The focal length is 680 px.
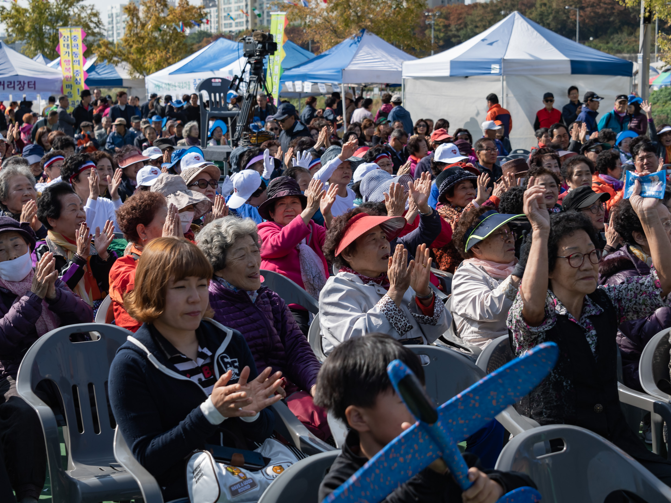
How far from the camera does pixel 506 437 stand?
2937 mm

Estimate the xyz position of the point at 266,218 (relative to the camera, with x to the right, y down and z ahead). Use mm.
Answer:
(-492, -236, 4861)

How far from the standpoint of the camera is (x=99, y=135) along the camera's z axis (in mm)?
16426

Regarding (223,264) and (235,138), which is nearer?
(223,264)

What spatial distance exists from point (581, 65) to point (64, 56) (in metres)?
14.5

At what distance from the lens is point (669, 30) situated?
225 feet

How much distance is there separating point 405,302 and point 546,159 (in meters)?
4.19

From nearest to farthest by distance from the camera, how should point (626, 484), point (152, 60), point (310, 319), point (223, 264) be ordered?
point (626, 484) < point (223, 264) < point (310, 319) < point (152, 60)

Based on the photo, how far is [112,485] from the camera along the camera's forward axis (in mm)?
2351

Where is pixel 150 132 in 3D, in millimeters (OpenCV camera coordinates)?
(-3493, -2253, 12967)

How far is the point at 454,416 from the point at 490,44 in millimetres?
15171

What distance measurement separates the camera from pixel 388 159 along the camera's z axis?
760 cm

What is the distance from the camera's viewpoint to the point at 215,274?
3.16 metres

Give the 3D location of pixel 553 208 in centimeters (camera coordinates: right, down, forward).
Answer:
(166, -33, 518)

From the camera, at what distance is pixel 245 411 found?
201cm

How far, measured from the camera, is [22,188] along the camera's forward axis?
5169 mm

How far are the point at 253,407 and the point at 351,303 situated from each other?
1.19m

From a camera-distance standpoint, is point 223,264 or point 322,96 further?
point 322,96

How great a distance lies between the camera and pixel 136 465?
2.23 m

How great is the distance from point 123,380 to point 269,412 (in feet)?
1.83

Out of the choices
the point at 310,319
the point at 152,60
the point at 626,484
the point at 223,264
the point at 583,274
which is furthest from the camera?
the point at 152,60

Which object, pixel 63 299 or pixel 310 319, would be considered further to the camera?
pixel 310 319

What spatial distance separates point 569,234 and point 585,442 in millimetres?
855
